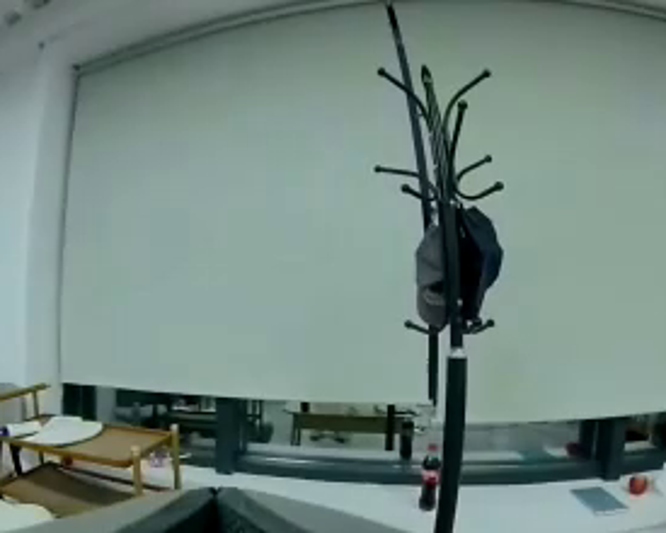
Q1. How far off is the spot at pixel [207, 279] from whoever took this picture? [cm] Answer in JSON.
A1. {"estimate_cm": 138}

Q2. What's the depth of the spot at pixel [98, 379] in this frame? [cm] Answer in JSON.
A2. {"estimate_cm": 135}

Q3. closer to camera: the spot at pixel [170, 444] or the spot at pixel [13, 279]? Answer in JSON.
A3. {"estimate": "spot at pixel [170, 444]"}

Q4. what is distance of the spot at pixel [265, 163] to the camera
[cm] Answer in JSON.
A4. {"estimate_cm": 143}

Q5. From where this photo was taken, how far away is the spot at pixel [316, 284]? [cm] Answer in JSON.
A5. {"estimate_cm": 136}

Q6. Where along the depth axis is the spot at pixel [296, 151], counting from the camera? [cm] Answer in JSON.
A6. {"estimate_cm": 143}

